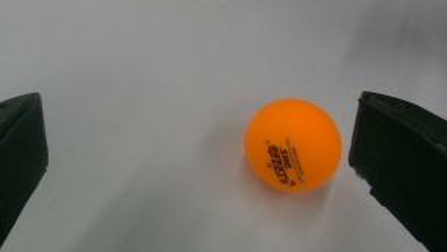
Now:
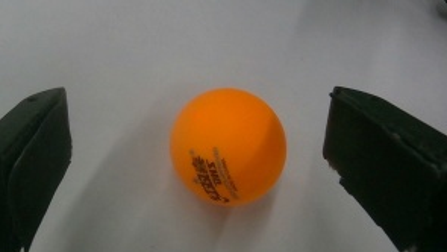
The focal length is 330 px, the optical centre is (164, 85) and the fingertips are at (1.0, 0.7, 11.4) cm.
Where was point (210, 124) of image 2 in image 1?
[283, 122]
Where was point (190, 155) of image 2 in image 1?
[265, 144]
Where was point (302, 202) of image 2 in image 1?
[350, 202]
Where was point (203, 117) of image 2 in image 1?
[277, 116]
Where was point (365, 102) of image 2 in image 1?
[400, 109]
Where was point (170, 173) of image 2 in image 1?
[241, 165]
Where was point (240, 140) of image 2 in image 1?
[307, 135]
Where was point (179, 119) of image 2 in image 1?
[254, 119]
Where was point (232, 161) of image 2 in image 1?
[300, 151]
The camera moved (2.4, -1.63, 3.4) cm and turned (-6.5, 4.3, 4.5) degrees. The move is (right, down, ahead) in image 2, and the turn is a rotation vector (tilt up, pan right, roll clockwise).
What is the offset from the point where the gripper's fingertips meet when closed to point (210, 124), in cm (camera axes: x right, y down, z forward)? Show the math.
In image 1: (283, 122)
Lens distortion: small
With the camera's turn undone = (283, 122) rotated by (6.5, -4.3, -4.5) degrees = (256, 76)
Disparity in y = 76 - 124 = -48 px
Pixels from centre = 76 - 85 = -9 px
Depth = (focal length * move down - pixels from centre * move ahead) / disparity = (330 * (-1.63) - (-9) * 3.4) / (-48) = (-537.9 - (-30.6)) / (-48) = -507.3 / (-48) = 10.6 cm
Right of the camera = (x - centre x) * depth / focal length = (210 - 164) * 10.6 / 330 = 1.5 cm
Down from the camera = (y - centre y) * depth / focal length = (124 - 85) * 10.6 / 330 = 1.3 cm
From the fingertips = (right, down, depth) - fingertips = (1.5, 1.3, 10.6) - (1.0, 0.7, 11.4) = (0.5, 0.6, -0.8) cm
If I closed now, would that point be between the fingertips? yes
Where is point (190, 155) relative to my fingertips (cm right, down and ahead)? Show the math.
In image 1: (265, 144)
Lens distortion: small
With the camera's turn undone = (265, 144) rotated by (6.5, -4.3, -4.5) degrees = (240, 98)
Disparity in y = 98 - 155 = -57 px
Pixels from centre = 98 - 85 = 13 px
Depth = (focal length * move down - pixels from centre * move ahead) / disparity = (330 * (-1.63) - 13 * 3.4) / (-57) = (-537.9 - 44.2) / (-57) = -582.1 / (-57) = 10.2 cm
Right of the camera = (x - centre x) * depth / focal length = (190 - 164) * 10.2 / 330 = 0.8 cm
Down from the camera = (y - centre y) * depth / focal length = (155 - 85) * 10.2 / 330 = 2.2 cm
From the fingertips = (right, down, depth) - fingertips = (0.8, 2.2, 10.2) - (1.0, 0.7, 11.4) = (-0.2, 1.5, -1.2) cm
If I closed now, would that point be between the fingertips? maybe
